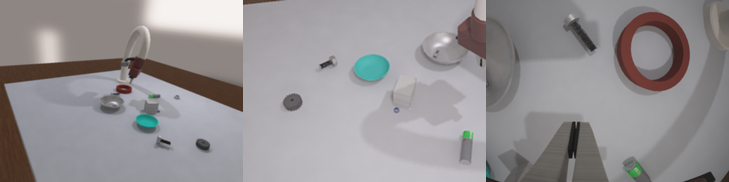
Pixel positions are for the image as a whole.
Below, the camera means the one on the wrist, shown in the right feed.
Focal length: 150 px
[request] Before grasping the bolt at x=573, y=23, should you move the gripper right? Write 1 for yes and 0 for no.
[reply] 0
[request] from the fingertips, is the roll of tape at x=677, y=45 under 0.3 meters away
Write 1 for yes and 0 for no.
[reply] 1
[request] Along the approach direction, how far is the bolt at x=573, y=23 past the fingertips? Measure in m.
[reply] Projected onto the approach axis, the distance from the fingertips to the bolt at x=573, y=23 comes to 0.100 meters.
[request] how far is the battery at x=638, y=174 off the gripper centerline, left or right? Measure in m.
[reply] To line the gripper up with the battery at x=638, y=174, it needs to move 0.082 meters right.
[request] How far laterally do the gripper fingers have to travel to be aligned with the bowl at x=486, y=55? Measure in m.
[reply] Centering the tool tip on the bowl at x=486, y=55 calls for a sideways translation of 0.145 meters left.
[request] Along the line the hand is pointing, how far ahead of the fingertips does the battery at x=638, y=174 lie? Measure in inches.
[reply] The forward offset of the battery at x=638, y=174 from the gripper's fingertips along the gripper's pointing direction is 1.6 inches.
